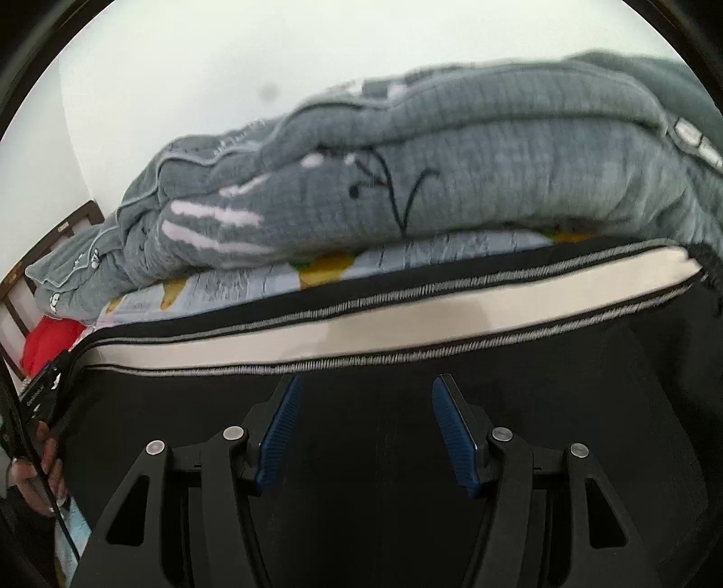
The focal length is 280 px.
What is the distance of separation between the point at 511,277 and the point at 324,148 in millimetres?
178

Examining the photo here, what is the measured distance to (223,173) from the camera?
24.7 centimetres

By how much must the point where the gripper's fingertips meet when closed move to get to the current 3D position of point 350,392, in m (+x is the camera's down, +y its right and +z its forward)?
(0.014, -0.011, 0.031)

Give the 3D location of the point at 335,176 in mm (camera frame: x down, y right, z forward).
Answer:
(-102, -24, 199)

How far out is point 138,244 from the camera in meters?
0.355

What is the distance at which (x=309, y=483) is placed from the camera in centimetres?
12.6

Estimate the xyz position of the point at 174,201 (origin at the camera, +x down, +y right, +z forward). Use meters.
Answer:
(-0.136, -0.245, 0.274)

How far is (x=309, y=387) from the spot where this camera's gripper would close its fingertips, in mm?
57

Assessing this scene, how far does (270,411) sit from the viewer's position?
89 mm

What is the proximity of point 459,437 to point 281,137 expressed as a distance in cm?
26.4

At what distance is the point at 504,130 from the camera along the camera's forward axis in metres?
0.149

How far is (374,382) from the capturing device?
0.526ft

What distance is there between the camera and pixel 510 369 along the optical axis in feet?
0.465

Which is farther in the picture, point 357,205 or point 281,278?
point 281,278

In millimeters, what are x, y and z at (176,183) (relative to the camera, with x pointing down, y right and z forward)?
(-161, -247, 271)

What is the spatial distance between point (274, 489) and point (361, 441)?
5.8 centimetres

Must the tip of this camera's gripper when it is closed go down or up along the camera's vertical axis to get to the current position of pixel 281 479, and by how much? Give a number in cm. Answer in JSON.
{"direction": "down", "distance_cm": 5.9}

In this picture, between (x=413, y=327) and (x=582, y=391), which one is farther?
(x=413, y=327)

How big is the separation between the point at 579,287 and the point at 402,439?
15.4 cm

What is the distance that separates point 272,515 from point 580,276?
248mm

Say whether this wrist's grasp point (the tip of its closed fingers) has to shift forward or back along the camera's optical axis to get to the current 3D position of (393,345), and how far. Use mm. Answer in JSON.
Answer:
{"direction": "forward", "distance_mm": 44}

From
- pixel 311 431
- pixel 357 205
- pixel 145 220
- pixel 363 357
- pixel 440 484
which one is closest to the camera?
pixel 440 484

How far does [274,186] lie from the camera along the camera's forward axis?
21.7 cm

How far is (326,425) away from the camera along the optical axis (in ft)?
0.490

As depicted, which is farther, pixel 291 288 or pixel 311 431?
pixel 291 288

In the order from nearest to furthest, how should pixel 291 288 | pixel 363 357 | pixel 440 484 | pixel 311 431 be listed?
pixel 440 484
pixel 311 431
pixel 363 357
pixel 291 288

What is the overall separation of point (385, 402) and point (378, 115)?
204 mm
